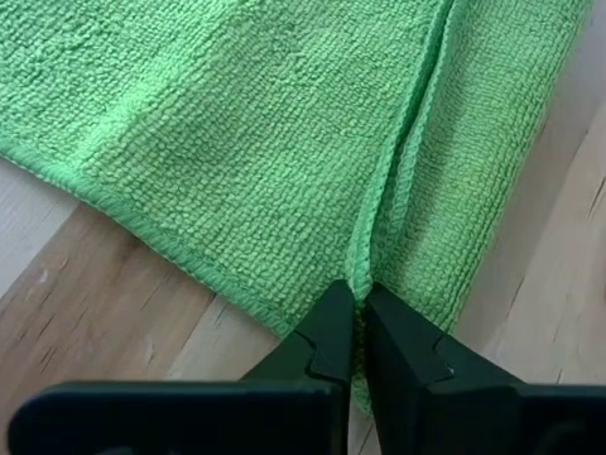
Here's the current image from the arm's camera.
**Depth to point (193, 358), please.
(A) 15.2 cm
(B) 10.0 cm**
B

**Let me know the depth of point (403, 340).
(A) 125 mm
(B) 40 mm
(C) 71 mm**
C

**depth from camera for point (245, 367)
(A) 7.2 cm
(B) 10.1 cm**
B

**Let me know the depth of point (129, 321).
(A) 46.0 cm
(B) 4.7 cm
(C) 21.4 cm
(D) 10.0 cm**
D

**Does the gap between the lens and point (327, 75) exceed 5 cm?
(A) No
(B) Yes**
B

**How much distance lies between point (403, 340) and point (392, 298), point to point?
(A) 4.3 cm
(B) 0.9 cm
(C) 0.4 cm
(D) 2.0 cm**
D

